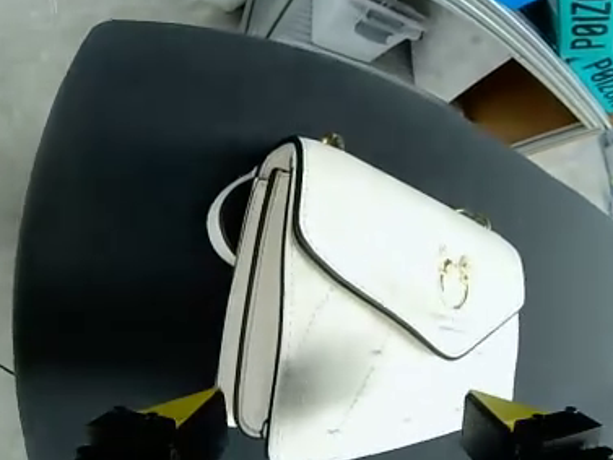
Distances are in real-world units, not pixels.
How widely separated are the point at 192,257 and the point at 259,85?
12.6 cm

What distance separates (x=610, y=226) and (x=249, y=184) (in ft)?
2.412

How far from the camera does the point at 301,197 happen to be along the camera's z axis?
0.128m

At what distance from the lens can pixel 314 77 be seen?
247 millimetres

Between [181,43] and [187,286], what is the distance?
0.168m

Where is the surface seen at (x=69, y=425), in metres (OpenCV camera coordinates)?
(-0.137, 0.099, 0.134)

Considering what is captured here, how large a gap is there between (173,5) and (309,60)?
1.119 m

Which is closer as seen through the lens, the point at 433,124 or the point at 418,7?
the point at 433,124

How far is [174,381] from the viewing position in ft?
0.547

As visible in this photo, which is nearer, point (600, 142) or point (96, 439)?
point (96, 439)

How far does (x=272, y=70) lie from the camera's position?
0.764ft

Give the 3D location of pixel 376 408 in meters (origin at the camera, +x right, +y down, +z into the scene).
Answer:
(0.029, 0.075, 0.129)

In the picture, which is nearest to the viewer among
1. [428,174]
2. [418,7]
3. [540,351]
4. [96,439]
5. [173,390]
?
[96,439]

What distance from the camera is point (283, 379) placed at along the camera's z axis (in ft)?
0.367

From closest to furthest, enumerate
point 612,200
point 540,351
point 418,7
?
1. point 540,351
2. point 418,7
3. point 612,200

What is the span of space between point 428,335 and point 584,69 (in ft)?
2.971

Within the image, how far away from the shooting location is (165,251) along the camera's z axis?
0.180 meters

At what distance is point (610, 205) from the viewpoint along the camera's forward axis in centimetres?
266.8

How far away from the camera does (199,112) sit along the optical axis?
20.4 cm

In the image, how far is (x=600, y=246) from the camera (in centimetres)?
46.2

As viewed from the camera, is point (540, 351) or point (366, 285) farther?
point (540, 351)

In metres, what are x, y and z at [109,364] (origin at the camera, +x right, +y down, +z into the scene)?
(-0.109, 0.068, 0.154)

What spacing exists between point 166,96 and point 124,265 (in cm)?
10.8
